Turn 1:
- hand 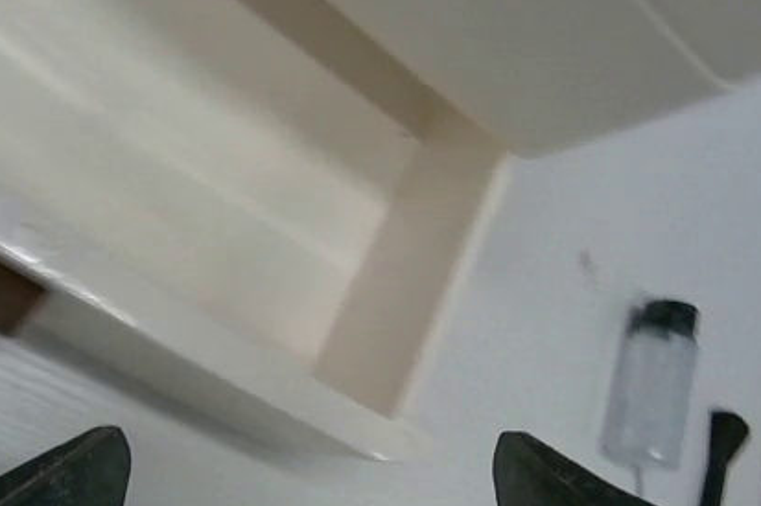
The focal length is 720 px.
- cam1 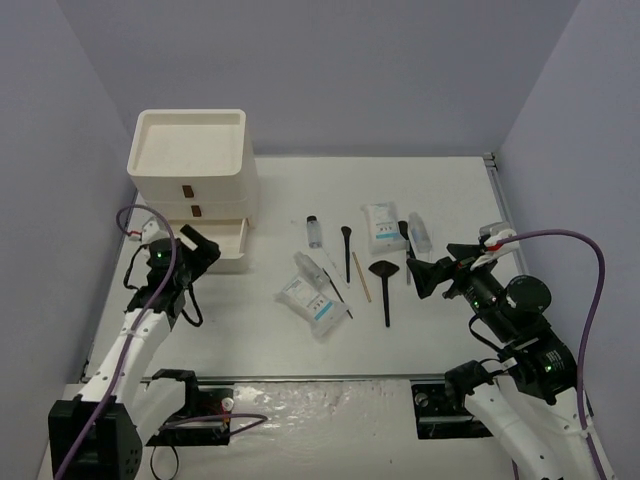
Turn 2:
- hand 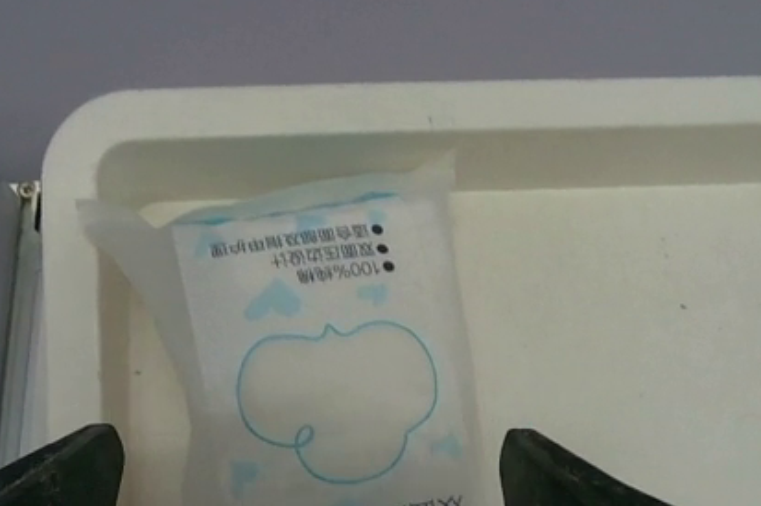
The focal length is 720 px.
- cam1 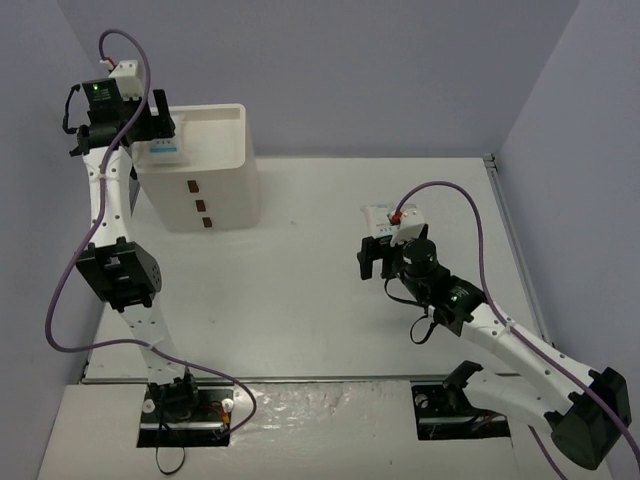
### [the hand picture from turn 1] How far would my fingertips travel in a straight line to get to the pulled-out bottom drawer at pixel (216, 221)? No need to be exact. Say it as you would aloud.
one hundred fifty-five millimetres

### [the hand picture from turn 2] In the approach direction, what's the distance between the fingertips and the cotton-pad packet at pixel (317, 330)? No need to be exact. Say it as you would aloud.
thirty-four millimetres

